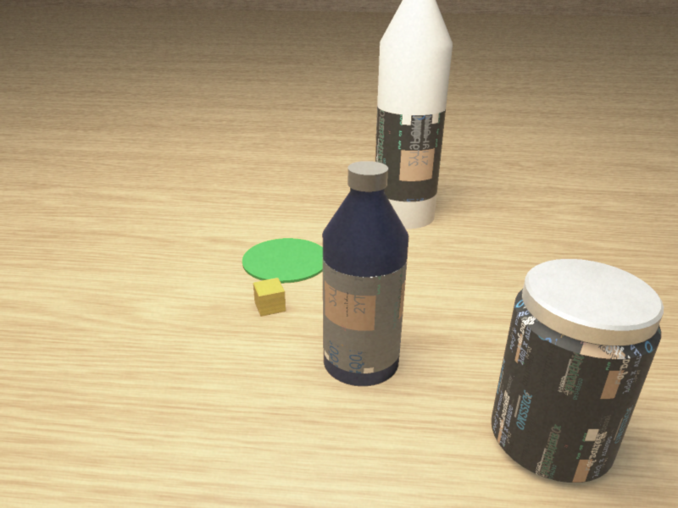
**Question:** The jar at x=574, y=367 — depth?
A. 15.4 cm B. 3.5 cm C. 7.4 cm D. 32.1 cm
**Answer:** D

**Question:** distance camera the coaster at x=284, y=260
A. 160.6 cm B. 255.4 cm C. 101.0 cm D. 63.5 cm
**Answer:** D

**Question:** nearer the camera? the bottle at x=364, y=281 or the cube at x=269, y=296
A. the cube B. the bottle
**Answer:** B

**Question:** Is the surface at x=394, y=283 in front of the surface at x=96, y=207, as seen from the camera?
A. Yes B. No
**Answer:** A

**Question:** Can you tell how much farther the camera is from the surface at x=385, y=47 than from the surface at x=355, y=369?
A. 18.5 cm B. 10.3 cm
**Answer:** A

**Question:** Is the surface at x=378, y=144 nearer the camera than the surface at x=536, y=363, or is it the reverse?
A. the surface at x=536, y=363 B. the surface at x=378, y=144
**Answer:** A

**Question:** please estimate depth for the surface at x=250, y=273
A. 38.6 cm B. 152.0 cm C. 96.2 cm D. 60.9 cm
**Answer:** D

